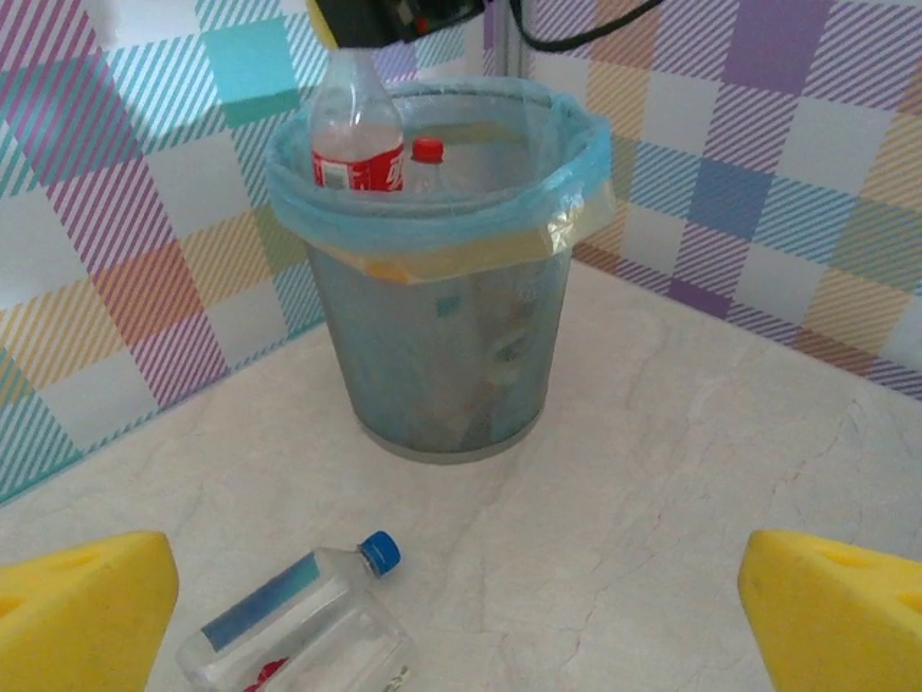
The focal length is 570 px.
Reading the picture downward from its upper edge, which comes last, the red Coca-Cola label at (x=379, y=173) or the teal-blue label at (x=283, y=587)? -> the teal-blue label
Suppose the image is mirrored across its horizontal midline. Is the blue-capped bottle at (x=311, y=627) then left or right of centre? -> left
For the quickest grab of the blue-capped bottle at (x=311, y=627), should the gripper parked at the right or left edge of the picture be used? -> left
Where should a robot be, left or right of the teal-blue label at (x=283, y=587), to pull it away from the side edge of the picture it's nearest? -> right
